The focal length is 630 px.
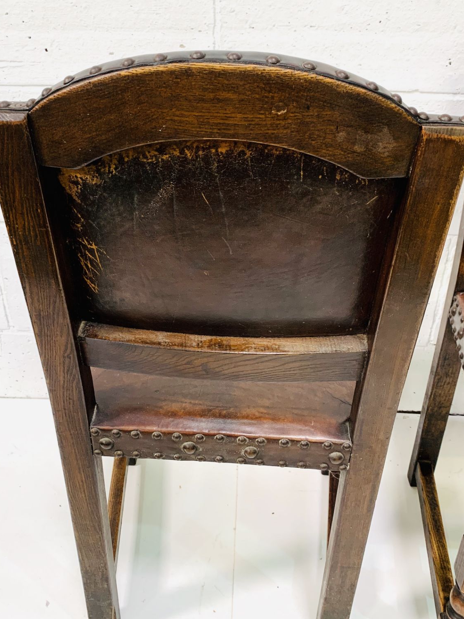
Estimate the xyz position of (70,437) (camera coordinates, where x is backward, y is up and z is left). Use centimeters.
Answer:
(-92, -19, 24)

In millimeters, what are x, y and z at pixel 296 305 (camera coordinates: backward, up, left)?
(-778, 5, -80)

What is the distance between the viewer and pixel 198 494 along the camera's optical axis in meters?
1.51

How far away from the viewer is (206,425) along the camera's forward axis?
0.93 metres

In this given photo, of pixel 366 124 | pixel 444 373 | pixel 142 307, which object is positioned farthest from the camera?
pixel 444 373

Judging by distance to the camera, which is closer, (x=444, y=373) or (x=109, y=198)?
(x=109, y=198)

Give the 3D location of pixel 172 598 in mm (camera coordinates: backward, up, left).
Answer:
(-1290, -592, 122)

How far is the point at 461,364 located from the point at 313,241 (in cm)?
59

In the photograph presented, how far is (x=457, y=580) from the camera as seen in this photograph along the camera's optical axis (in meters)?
1.08

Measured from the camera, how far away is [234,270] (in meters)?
0.73

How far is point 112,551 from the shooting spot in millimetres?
1178

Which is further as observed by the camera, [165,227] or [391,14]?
[391,14]

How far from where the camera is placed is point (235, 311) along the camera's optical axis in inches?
31.0

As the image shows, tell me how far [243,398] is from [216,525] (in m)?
0.60

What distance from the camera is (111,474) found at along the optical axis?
4.80 feet

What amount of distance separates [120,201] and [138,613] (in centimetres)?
94

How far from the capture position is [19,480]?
5.04ft

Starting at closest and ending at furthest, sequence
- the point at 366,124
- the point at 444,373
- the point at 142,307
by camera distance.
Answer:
the point at 366,124, the point at 142,307, the point at 444,373

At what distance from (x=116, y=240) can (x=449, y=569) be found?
3.23 ft

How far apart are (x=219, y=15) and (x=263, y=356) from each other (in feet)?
2.33

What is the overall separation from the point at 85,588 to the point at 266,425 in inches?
19.9

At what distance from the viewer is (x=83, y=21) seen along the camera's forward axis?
1176 mm
